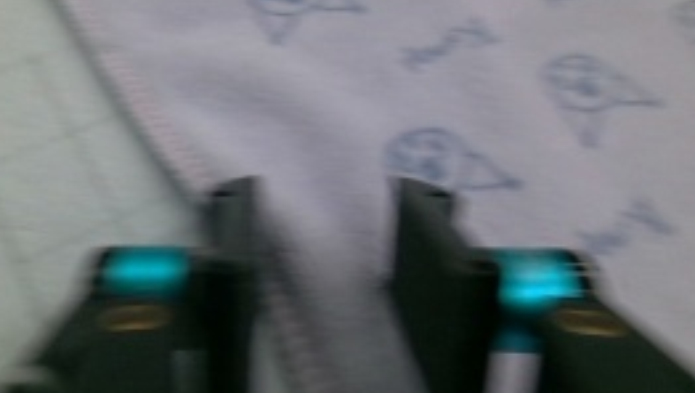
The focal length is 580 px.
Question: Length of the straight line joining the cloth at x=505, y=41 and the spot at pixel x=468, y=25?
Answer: 0.4 in.

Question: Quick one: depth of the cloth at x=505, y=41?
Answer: 6.3 in.

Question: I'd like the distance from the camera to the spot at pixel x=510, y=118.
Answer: 5.8 in.

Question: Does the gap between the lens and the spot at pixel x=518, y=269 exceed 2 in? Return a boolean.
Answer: True

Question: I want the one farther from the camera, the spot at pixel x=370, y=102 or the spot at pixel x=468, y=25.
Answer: The spot at pixel x=468, y=25.

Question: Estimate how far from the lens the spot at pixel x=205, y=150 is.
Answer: 4.8 in.

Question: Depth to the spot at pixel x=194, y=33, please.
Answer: 5.5 in.

